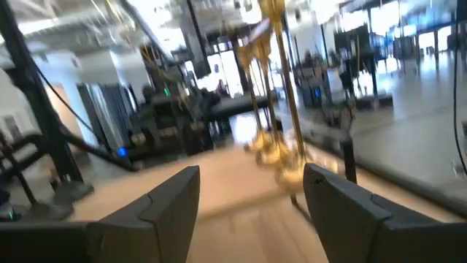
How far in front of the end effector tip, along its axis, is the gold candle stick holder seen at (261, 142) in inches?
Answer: 10
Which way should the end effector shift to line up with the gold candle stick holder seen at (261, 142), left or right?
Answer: right
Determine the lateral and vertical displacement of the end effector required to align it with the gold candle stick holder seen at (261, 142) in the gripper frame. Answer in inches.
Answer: right by 1, down by 4
